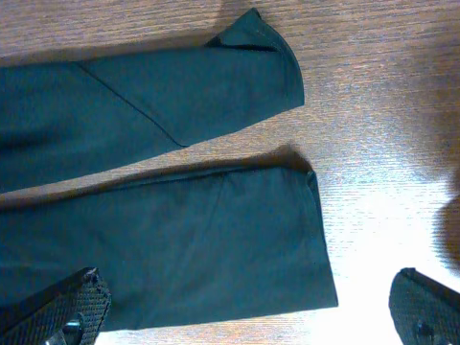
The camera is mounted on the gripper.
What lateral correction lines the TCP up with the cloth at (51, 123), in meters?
Left: 0.150 m.
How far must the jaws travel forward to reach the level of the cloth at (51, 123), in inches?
~6.1 in.
